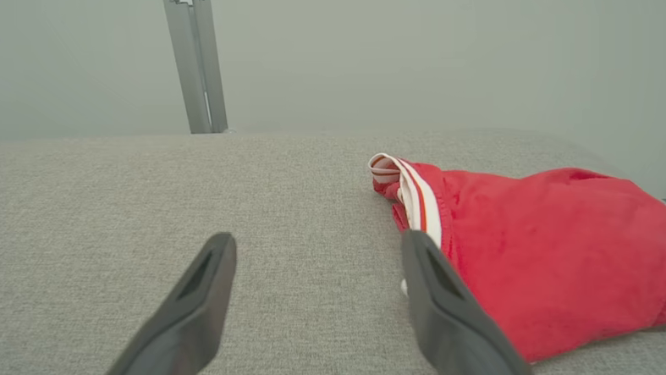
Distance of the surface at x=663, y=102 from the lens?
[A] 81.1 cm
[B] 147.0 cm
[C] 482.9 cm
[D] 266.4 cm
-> [A]
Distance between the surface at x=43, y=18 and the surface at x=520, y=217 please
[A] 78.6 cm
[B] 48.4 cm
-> [A]
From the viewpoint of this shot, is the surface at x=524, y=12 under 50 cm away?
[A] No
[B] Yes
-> [A]
